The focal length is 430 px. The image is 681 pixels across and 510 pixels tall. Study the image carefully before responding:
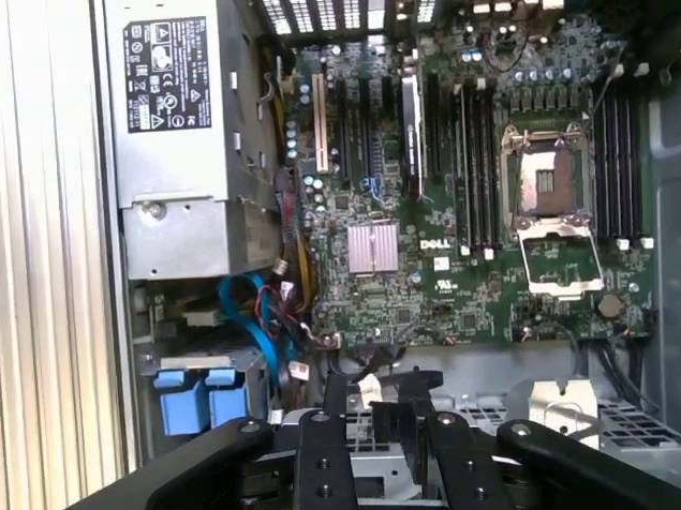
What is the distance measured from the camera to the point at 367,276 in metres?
0.383

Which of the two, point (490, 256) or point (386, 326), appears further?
point (386, 326)

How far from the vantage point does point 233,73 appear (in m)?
0.261

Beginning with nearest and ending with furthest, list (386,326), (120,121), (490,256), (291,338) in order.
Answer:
(120,121)
(291,338)
(490,256)
(386,326)

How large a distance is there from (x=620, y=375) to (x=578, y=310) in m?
0.075

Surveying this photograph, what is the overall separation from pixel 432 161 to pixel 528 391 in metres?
0.202

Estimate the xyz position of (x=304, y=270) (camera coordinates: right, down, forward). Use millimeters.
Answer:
(-27, 11, 312)

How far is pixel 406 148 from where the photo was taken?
1.007ft

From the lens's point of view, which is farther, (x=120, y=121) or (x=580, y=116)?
(x=580, y=116)

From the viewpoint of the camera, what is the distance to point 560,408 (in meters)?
0.297

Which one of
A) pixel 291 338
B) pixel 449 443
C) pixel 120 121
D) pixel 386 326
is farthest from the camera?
pixel 386 326

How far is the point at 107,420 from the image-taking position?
425mm

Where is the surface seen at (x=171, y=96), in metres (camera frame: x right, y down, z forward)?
(-0.097, -0.091, 0.243)

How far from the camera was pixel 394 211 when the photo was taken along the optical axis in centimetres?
37.9

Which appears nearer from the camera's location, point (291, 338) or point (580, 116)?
point (291, 338)

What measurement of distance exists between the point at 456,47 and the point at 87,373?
0.470m

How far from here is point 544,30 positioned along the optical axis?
1.196 ft

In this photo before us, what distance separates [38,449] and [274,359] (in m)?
0.322

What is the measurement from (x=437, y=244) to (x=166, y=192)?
0.758ft

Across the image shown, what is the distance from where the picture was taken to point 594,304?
372 mm

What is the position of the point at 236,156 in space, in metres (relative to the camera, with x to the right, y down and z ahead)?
(-0.064, -0.061, 0.263)

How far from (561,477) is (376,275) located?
0.291 meters

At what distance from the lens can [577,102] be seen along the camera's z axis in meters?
0.360
